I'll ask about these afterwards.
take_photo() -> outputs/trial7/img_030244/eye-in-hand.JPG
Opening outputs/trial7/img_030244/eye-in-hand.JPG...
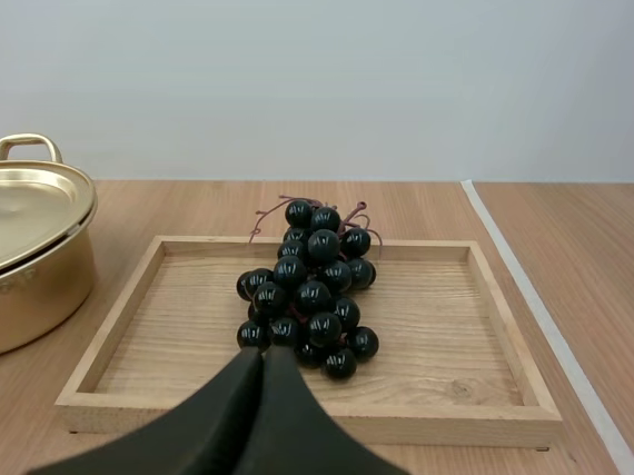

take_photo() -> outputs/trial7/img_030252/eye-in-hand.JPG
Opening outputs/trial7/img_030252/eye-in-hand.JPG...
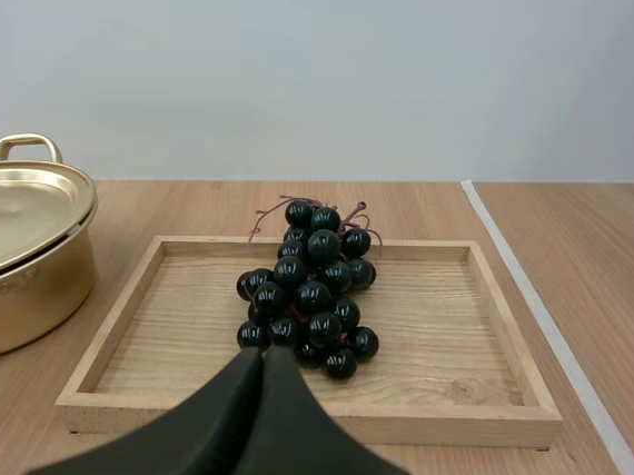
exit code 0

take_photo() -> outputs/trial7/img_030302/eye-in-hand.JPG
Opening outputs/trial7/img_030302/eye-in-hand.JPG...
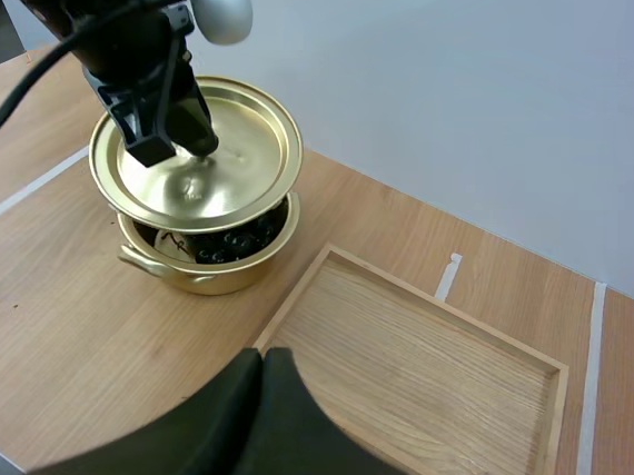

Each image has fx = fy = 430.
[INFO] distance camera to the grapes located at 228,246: 37.4 centimeters.
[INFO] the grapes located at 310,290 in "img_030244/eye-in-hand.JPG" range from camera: 24.9 centimeters.
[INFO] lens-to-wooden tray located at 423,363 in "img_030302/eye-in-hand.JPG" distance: 39.4 centimeters.
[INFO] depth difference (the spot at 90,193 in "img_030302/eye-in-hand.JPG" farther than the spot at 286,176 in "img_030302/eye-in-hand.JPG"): 12.2 centimeters.
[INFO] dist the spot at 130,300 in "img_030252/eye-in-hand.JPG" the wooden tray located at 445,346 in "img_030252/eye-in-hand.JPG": 21.0 centimeters.
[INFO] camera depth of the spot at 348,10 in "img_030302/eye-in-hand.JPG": 43.0 centimeters.
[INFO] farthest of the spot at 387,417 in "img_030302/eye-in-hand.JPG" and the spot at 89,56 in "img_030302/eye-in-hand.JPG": The spot at 387,417 in "img_030302/eye-in-hand.JPG".
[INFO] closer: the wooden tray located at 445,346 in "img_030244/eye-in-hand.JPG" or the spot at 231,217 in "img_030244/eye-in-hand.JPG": The wooden tray located at 445,346 in "img_030244/eye-in-hand.JPG".
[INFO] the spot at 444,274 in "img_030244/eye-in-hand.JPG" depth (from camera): 33.1 centimeters.
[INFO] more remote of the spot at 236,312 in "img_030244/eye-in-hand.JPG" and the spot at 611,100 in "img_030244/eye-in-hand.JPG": The spot at 611,100 in "img_030244/eye-in-hand.JPG".
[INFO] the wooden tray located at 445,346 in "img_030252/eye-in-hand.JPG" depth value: 27.2 centimeters.
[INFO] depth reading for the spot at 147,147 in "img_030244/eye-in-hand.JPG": 46.3 centimeters.
